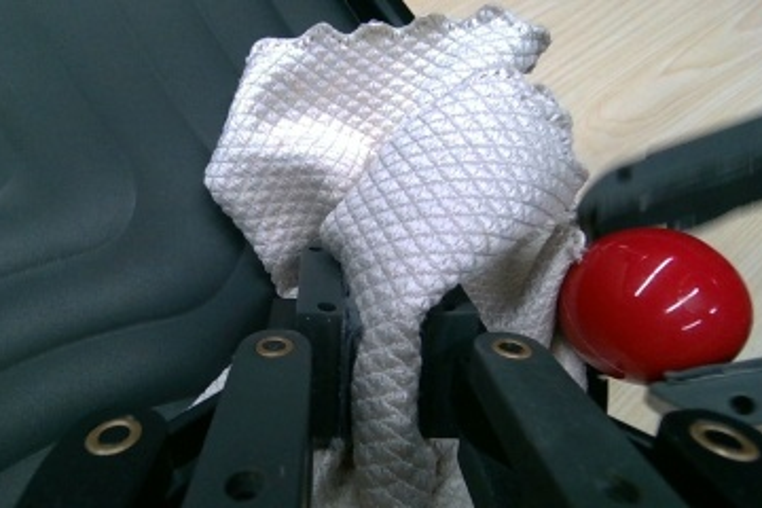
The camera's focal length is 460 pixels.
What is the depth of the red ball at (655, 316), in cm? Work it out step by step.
True size ≈ 2.8 cm
Opposite edges: (655, 229), (655, 379)
Size in pixels = 379 − 229 = 150 px
Distance from the camera = focal length × true size / size in pixels = 460 × 2.8 / 150 = 8.6 cm
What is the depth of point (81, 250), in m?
0.139
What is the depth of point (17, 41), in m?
0.158
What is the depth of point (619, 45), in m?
0.344
